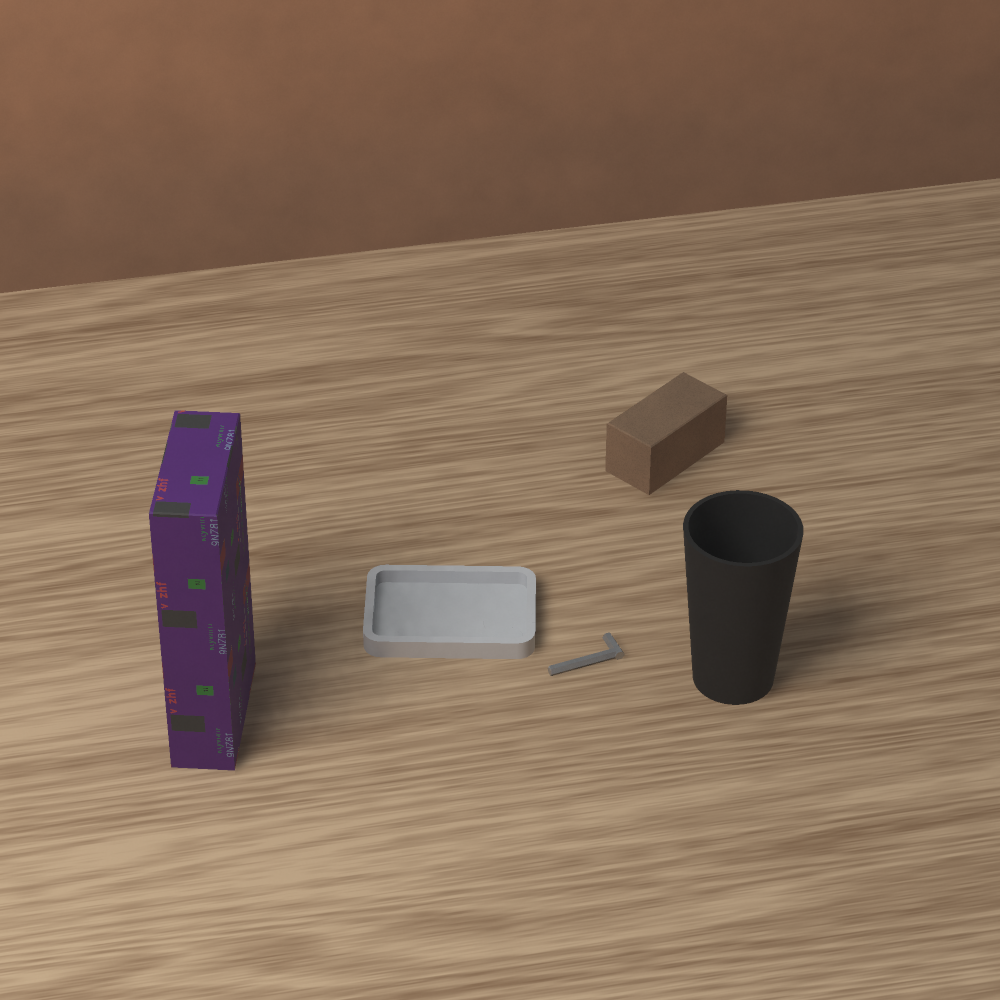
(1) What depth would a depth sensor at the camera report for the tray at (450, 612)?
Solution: Around 1.85 m.
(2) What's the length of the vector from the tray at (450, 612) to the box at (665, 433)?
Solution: Around 0.19 m.
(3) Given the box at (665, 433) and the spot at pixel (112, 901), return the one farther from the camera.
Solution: The box at (665, 433).
